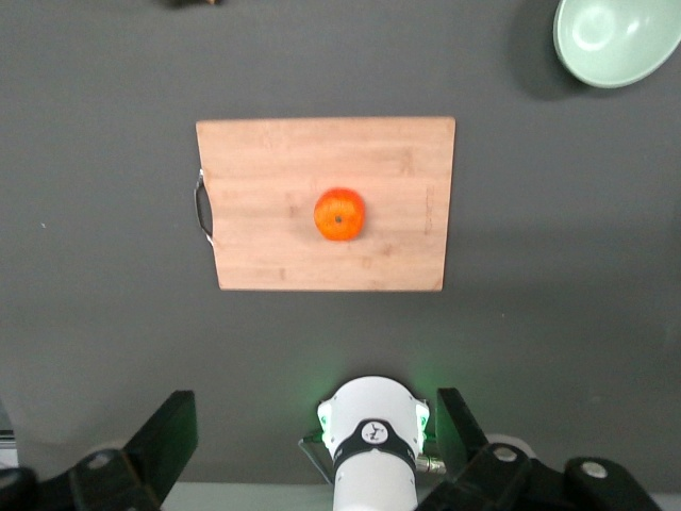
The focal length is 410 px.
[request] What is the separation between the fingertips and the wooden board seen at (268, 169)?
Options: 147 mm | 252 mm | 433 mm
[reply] 433 mm
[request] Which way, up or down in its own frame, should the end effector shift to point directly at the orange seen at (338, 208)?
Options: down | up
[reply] up
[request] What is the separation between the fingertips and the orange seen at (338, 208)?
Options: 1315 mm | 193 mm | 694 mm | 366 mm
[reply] 366 mm
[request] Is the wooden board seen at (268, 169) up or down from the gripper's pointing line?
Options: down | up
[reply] up
